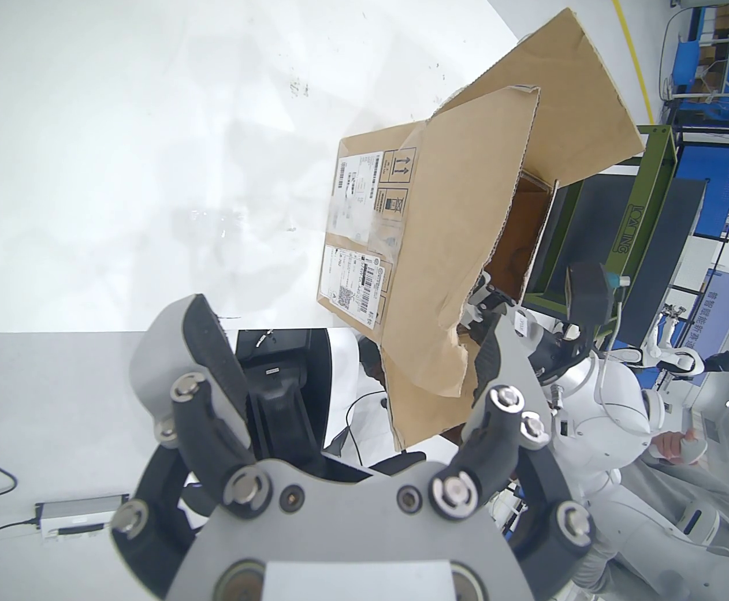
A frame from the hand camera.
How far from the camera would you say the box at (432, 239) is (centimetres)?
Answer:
around 23.4cm
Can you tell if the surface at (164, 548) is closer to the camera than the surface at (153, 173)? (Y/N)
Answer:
Y
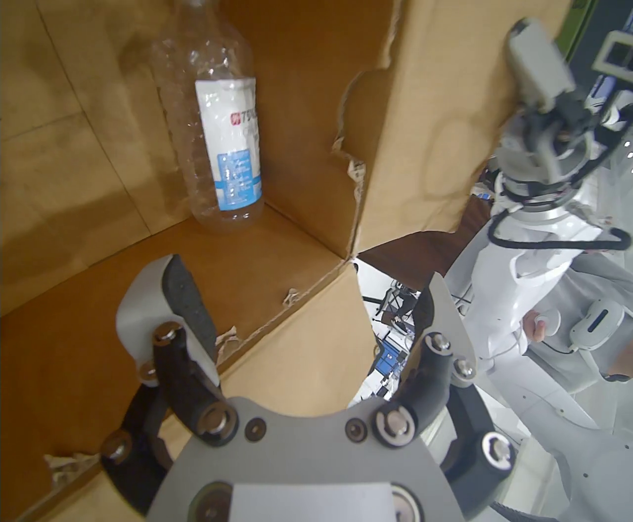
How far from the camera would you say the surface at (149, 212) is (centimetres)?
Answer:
around 21.4cm
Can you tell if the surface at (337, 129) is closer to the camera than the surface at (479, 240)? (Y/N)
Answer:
Y
